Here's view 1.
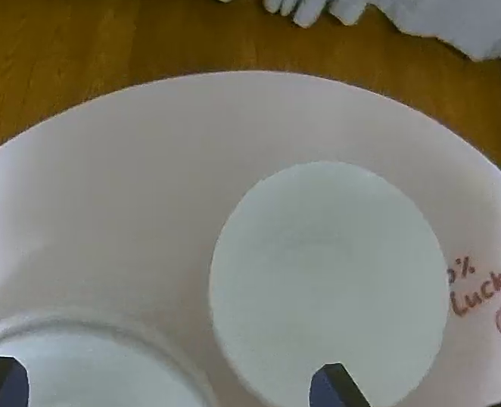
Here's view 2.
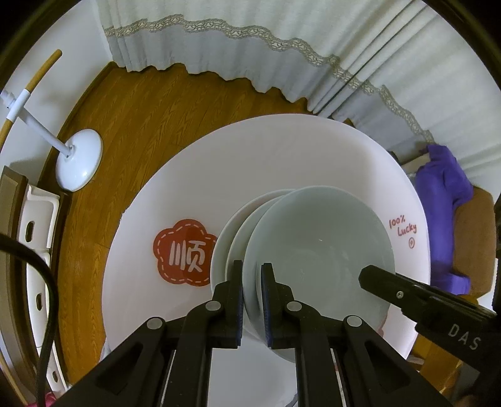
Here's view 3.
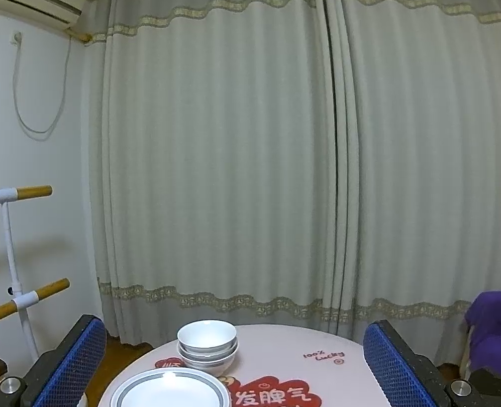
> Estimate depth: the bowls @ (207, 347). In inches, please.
22.6 inches
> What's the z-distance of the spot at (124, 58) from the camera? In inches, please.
62.4 inches
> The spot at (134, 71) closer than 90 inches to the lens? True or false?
true
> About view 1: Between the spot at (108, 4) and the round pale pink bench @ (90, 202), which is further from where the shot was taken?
the spot at (108, 4)
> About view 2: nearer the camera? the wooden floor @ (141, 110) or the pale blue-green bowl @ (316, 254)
the pale blue-green bowl
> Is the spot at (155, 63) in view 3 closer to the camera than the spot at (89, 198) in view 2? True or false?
false
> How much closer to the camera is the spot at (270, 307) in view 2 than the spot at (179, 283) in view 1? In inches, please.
8.0 inches
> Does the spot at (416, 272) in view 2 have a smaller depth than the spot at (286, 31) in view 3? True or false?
true
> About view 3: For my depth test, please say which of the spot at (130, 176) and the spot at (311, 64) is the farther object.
the spot at (130, 176)
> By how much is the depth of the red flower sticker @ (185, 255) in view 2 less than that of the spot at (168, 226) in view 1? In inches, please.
3.3 inches
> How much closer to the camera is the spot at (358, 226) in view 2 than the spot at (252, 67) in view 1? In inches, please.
38.3 inches
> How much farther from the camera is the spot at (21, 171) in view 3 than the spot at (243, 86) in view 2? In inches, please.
12.0 inches
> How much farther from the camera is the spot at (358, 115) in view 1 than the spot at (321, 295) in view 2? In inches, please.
7.3 inches
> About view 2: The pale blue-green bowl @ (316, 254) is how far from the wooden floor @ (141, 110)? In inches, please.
48.6 inches
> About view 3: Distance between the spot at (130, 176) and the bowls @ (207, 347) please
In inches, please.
51.3 inches
